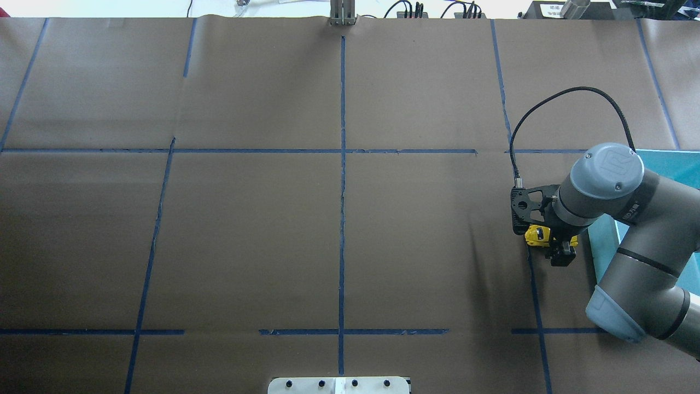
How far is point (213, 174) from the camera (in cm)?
87.3
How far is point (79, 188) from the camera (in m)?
0.857
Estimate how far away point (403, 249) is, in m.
0.819
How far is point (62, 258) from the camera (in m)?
0.799
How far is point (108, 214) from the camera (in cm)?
83.4
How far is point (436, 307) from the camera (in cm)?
77.6
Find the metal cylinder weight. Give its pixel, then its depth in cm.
(571, 9), 107.9 cm
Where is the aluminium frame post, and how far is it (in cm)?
(343, 12), 99.1 cm
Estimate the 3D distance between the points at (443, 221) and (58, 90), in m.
0.983
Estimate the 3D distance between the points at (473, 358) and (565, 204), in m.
0.347
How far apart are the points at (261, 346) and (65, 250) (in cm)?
47.0
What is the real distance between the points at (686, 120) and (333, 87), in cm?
87.0
